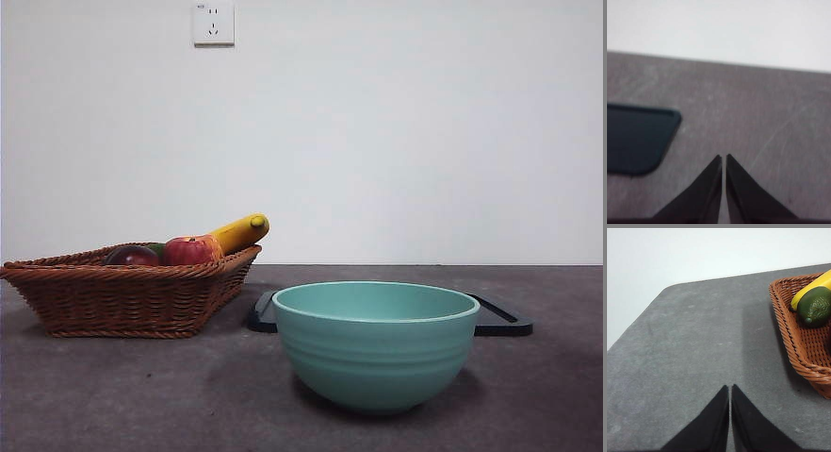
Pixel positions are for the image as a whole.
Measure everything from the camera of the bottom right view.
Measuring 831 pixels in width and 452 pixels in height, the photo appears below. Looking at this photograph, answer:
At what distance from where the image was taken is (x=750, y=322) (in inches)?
16.62

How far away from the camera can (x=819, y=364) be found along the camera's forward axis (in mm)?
278

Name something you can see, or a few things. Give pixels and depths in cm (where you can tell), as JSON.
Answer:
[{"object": "woven basket", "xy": [801, 350]}, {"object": "green fruit", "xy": [817, 305], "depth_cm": 32.0}]

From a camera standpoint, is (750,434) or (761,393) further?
(761,393)

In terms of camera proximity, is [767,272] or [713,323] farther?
[767,272]

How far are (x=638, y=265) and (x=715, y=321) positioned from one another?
0.43 metres

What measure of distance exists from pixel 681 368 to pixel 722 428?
0.25 meters

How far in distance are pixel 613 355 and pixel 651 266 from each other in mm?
410

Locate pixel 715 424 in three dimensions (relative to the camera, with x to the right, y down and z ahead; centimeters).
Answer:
(-0.1, 3.2, 8.1)

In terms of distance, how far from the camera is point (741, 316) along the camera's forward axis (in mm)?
454

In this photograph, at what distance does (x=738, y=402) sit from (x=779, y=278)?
1.952ft

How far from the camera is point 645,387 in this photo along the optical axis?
0.32 meters

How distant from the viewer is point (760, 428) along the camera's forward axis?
0.253 feet

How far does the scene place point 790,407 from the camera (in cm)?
24.2

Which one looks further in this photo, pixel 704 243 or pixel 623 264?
pixel 623 264

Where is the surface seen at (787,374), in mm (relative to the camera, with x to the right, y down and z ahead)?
(94, 47, 287)

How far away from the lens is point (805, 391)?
25.7 cm

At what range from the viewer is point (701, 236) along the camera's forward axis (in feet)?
2.14
